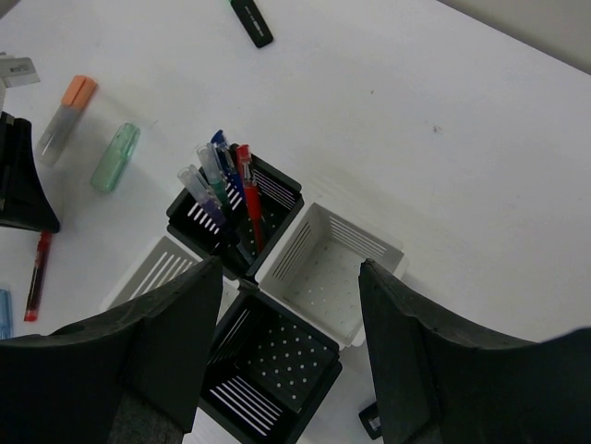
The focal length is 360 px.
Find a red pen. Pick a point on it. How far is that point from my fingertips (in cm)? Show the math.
Where the fingertips would meet: at (289, 266), depth ~ 14.9 cm
Red pen: at (33, 300), depth ~ 37.9 cm
Ahead = object depth - fingertip depth = 37.9 - 14.9 = 23.0 cm
Right of the fingertips ~ -28.0 cm
Down from the fingertips ~ 6.6 cm
Straight-line distance = sqrt(ahead**2 + right**2 + down**2) = sqrt(23.0**2 + (-28.0)**2 + 6.6**2) = 36.8 cm
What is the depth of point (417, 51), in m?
0.413
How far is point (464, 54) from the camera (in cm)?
40.5
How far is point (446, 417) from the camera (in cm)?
6.3
